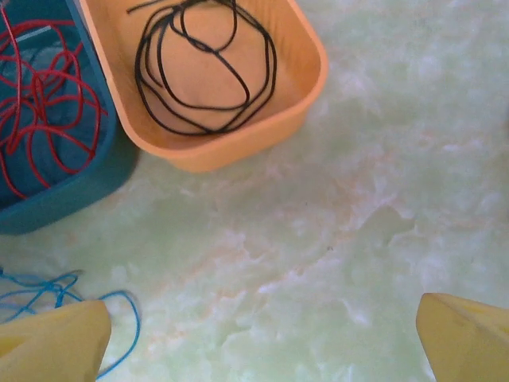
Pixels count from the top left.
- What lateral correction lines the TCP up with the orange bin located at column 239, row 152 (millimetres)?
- 16 mm to the left, roughly.
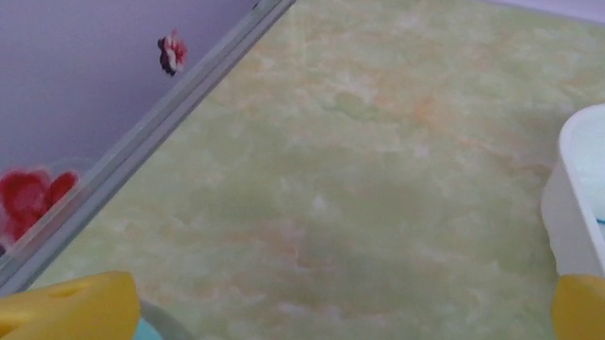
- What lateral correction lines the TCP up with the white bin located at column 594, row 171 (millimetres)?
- 166 mm to the right, roughly.
